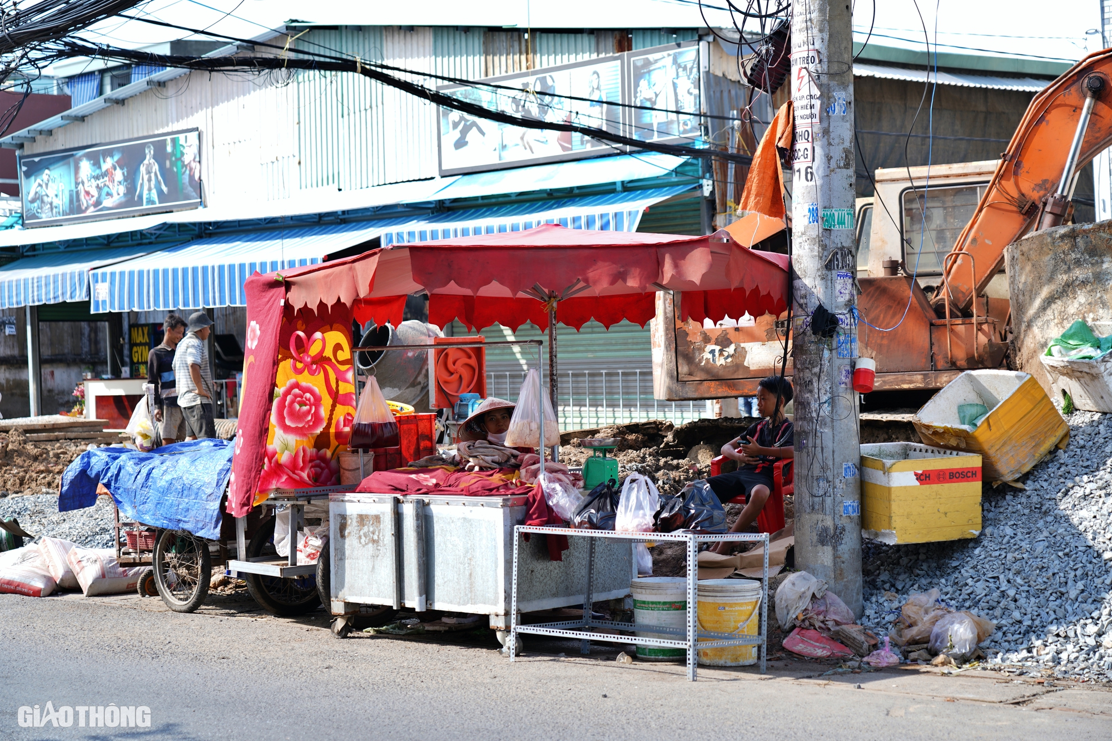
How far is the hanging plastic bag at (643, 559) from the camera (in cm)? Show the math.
Opposite edges: (640, 542), (645, 576)
Actual size ≈ 24.9 cm
Size in pixels = sqrt((645 - 640)^2 + (576 - 542)^2) = 34 px
Focal length ≈ 1050 px
Distance from the camera = focal length * actual size / size in pixels = 1050 * 24.9 / 34 = 769.0 cm
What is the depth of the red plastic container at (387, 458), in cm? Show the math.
Opposite edges: (373, 461), (407, 461)
Actual size ≈ 26.1 cm
Size in pixels = 407 - 373 = 34 px
Distance from the camera = focal length * actual size / size in pixels = 1050 * 26.1 / 34 = 806.0 cm
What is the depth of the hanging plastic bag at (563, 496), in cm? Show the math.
Opposite edges: (539, 474), (575, 509)
Actual size ≈ 30.7 cm
Size in pixels = sqrt((575 - 539)^2 + (509 - 474)^2) = 50 px
Distance from the camera = focal length * actual size / size in pixels = 1050 * 30.7 / 50 = 644.7 cm
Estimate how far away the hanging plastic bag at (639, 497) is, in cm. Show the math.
Opposite edges: (642, 474), (629, 531)
Actual size ≈ 34.6 cm
Size in pixels = sqrt((642 - 629)^2 + (531 - 474)^2) = 58 px
Distance from the camera = focal length * actual size / size in pixels = 1050 * 34.6 / 58 = 626.4 cm
